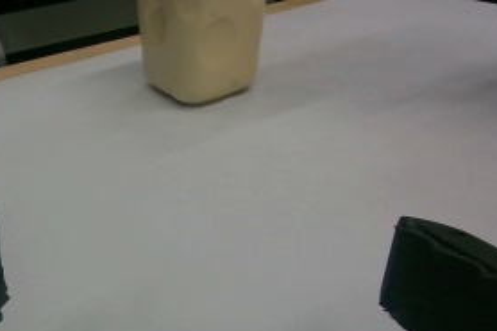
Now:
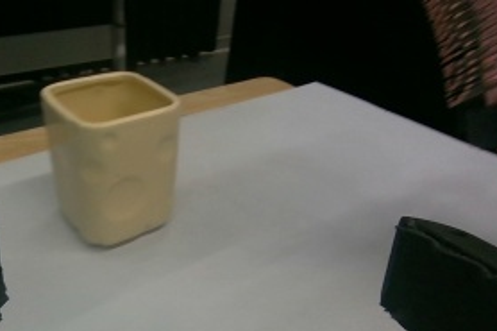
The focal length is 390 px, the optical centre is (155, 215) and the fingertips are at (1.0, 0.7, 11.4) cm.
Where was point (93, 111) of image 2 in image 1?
out of view
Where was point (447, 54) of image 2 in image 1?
out of view
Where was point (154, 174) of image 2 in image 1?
[244, 17]
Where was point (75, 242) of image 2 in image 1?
[164, 105]
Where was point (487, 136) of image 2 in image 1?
out of view
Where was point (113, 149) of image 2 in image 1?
out of view
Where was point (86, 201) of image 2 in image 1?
[180, 47]
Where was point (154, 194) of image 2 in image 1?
[242, 43]
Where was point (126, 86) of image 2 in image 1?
out of view
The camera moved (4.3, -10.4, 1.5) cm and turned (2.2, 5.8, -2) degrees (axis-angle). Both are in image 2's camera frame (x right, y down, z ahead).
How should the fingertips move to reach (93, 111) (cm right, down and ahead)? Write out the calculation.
Same point in image 1: out of view, so can't triangulate
Depth ≈ 32.1 cm
Right of the camera = (x - centre x) × depth / focal length = (93 - 155) × 32.1 / 390 = -5.1 cm
Down from the camera = (y - centre y) × depth / focal length = (111 - 215) × 32.1 / 390 = -8.6 cm
Offset = (right, down, depth) - fingertips = (-5.1, -8.6, 32.1) - (1.0, 0.7, 11.4) = (-6.1, -9.3, 20.7) cm
Would the fingertips close on that exact spot? no
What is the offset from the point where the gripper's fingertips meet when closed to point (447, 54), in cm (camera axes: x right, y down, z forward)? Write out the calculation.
Same point in image 1: out of view, so can't triangulate
Depth ≈ 21.3 cm
Right of the camera ≈ 16.2 cm
Down from the camera ≈ -8.9 cm
Offset = (right, down, depth) - fingertips = (16.2, -8.9, 21.3) - (1.0, 0.7, 11.4) = (15.2, -9.6, 9.9) cm
Would the fingertips close on that exact spot? no
